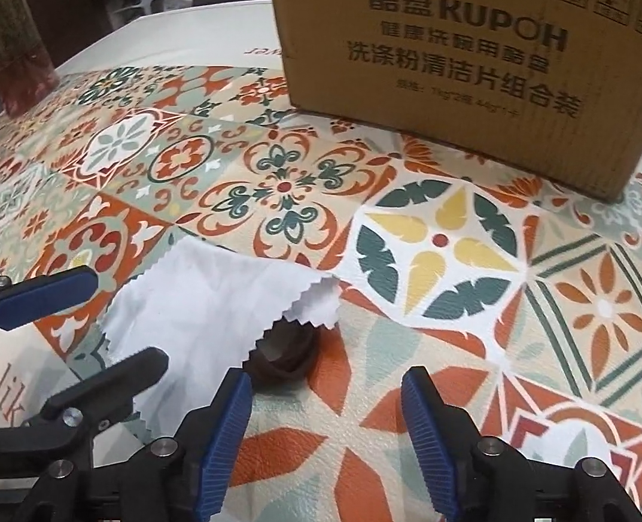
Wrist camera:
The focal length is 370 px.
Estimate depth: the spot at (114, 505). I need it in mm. ~59 millimetres.
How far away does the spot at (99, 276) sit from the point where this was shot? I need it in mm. ~187 millimetres.
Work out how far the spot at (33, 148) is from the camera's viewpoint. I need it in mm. ~329 millimetres.
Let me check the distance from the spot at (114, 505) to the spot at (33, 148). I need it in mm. ~447 millimetres.
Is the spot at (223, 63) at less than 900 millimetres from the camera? Yes.
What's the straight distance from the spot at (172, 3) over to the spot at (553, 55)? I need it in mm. ~1949 millimetres.
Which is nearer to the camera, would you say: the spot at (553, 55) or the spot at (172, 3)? The spot at (553, 55).
